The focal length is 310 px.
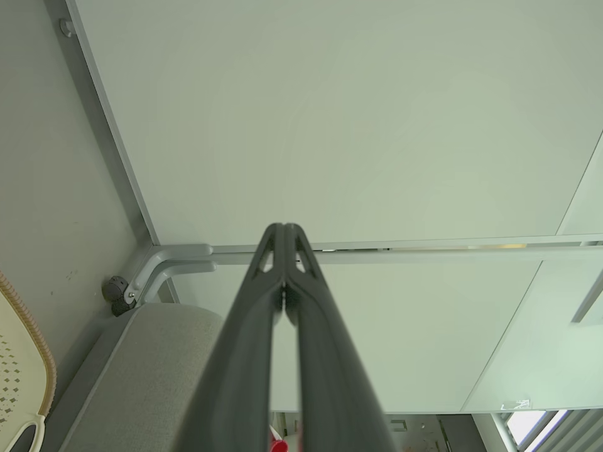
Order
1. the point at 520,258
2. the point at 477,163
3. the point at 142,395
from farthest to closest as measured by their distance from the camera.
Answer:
the point at 520,258 → the point at 477,163 → the point at 142,395

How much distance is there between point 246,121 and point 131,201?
455 millimetres

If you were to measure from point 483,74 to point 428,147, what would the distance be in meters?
0.178

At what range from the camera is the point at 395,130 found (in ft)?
2.342

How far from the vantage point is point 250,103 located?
0.671 metres

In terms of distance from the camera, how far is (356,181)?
0.791 meters

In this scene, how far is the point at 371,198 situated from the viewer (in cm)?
82.4

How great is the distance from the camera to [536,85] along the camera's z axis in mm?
657

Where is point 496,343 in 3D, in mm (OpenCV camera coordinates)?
(722, 435, 1192)

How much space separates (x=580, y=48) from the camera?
0.614m

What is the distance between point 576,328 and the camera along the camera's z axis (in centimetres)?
114.4

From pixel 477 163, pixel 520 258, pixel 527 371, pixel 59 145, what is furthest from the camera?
pixel 527 371

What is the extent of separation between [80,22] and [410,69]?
68.7 centimetres

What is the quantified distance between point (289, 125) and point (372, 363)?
3.331 feet

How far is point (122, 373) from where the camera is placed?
57.1cm

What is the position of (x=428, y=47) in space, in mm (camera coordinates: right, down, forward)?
(252, -356, 613)

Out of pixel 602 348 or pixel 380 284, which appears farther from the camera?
pixel 602 348

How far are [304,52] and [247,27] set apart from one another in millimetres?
123

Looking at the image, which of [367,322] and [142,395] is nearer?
[142,395]

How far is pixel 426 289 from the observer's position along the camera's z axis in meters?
1.025

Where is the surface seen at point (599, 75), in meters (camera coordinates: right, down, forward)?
(0.622, -0.314, 0.645)

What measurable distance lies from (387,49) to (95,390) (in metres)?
0.870

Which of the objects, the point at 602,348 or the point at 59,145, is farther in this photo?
the point at 602,348
